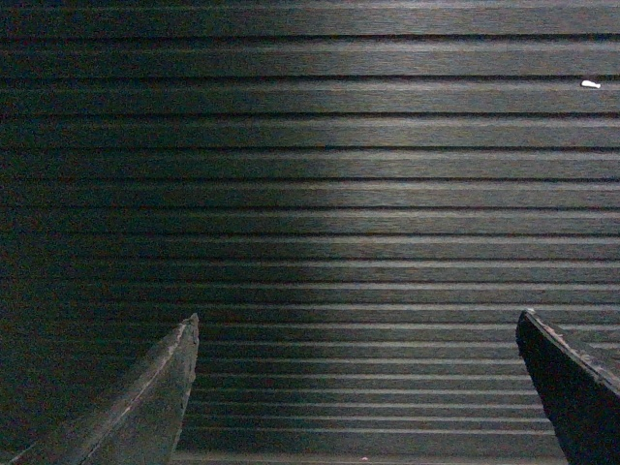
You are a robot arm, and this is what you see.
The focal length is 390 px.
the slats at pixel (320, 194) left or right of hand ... left
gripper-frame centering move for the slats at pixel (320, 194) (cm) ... left by 1.0 and down by 4.8
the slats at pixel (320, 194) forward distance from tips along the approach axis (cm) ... 19.6
